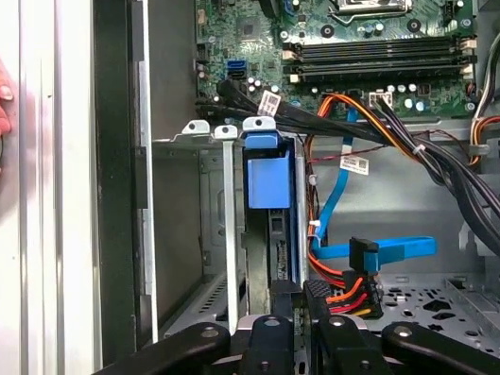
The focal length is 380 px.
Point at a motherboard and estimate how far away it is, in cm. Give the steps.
Position in the image: (315, 8)
Endpoints: (197, 19), (474, 19)
Apparent size = 474 − 197 = 277 px
Actual size ≈ 24.8 cm
Distance = focal length × actual size ÷ apparent size = 380 × 24.8 ÷ 277 = 34.0 cm
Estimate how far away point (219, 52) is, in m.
0.348
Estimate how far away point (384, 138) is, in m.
0.282
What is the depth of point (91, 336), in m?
0.378
